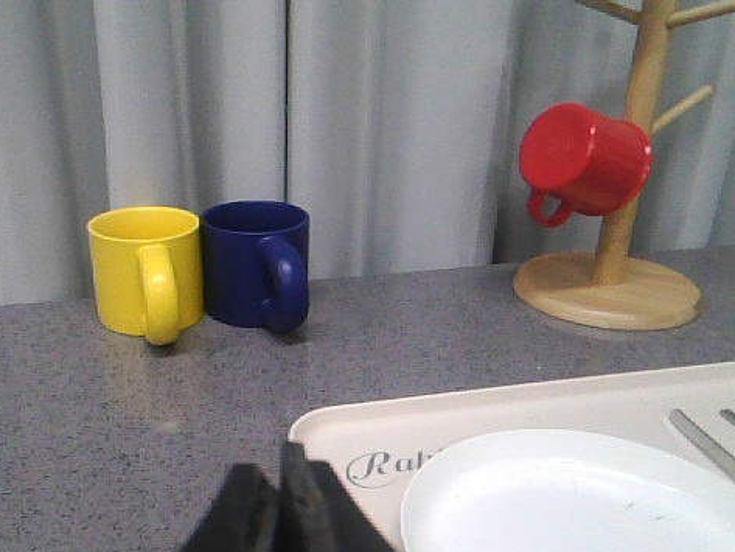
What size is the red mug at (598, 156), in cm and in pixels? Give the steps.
Physical size ≈ 9.3 cm
Endpoints: (521, 171), (650, 147)
Size in pixels = √((650 - 521)² + (171 - 147)²) = 131 px
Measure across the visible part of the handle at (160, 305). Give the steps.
Physical size ≈ 7.5 cm
Endpoints: (154, 244), (164, 345)
Size in pixels = √((164 - 154)² + (345 - 244)²) = 101 px
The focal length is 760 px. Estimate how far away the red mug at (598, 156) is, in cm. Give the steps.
Depth = focal length × physical size / size in pixels = 760 × 9.3 / 131 = 54.0 cm
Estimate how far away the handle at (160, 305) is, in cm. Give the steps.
Depth = focal length × physical size / size in pixels = 760 × 7.5 / 101 = 56.4 cm
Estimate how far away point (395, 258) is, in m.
0.718
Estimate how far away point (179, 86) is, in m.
0.634
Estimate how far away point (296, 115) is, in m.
0.633
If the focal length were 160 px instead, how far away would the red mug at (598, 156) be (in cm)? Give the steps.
Depth = focal length × physical size / size in pixels = 160 × 9.3 / 131 = 11.4 cm
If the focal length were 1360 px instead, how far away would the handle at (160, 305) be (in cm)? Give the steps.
Depth = focal length × physical size / size in pixels = 1360 × 7.5 / 101 = 101.0 cm
